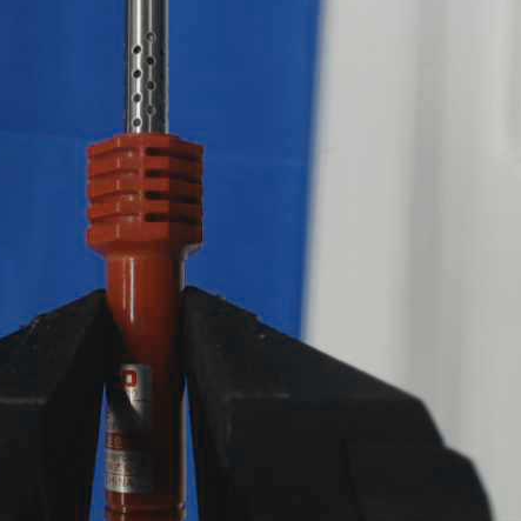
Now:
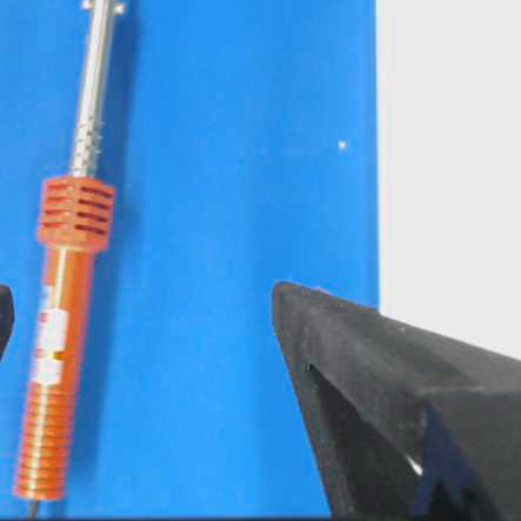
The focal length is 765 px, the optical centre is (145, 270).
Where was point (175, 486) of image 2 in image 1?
hidden
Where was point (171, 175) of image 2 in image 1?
out of view
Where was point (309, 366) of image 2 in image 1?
on the gripper
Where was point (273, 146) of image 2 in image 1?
out of view
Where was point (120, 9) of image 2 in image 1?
out of view
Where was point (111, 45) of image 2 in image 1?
out of view
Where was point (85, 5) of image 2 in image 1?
out of view
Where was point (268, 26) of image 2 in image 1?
out of view
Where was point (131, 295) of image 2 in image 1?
out of view
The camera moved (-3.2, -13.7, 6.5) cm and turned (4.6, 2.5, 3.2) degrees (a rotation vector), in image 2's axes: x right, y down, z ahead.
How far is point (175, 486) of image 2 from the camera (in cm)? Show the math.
In image 1: hidden, so can't triangulate
Estimated depth ≈ 26.5 cm
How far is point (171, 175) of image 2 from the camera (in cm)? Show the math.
In image 1: out of view, so can't triangulate
Estimated depth ≈ 27.8 cm
